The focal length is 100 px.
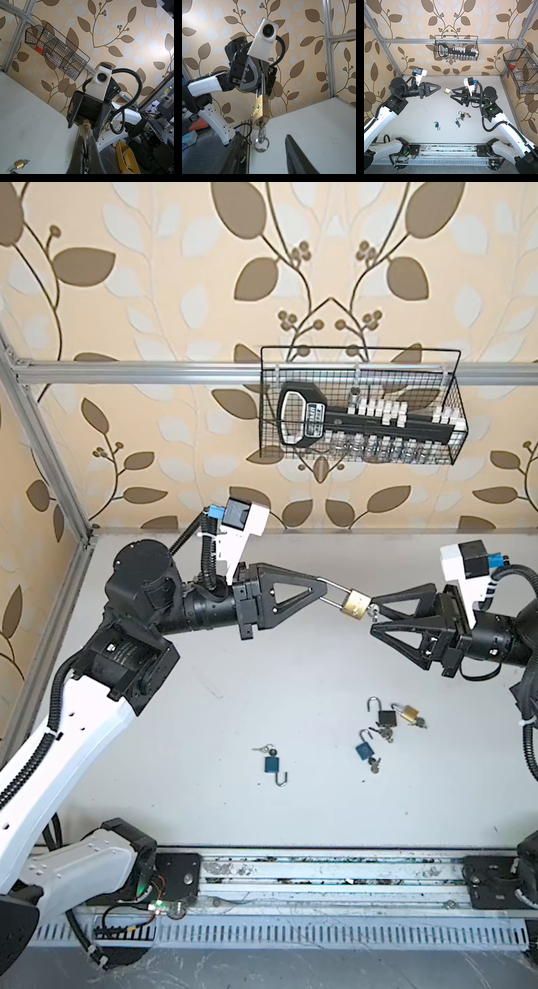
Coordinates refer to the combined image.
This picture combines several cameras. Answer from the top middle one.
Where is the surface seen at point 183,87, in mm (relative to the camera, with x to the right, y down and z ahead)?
(-347, 3, 370)

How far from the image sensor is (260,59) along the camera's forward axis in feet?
0.64

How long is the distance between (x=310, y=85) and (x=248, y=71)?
0.75 metres

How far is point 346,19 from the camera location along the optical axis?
1.910 ft

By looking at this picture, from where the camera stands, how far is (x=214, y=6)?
1.861ft

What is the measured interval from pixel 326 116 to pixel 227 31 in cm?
83.0

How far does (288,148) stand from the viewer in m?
0.08

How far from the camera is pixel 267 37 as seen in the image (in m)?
0.19

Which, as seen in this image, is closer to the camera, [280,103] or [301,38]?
[301,38]

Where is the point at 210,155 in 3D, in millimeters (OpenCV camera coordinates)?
(-368, 401, 596)

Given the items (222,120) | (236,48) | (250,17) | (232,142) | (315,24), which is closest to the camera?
(232,142)

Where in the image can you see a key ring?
(261, 145)

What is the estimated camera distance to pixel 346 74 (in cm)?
69.5

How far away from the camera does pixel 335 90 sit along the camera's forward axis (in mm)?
836

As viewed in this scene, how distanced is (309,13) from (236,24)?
1.627ft

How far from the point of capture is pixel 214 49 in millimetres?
634

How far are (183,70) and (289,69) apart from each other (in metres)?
0.75

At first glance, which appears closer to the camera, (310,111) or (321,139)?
(321,139)
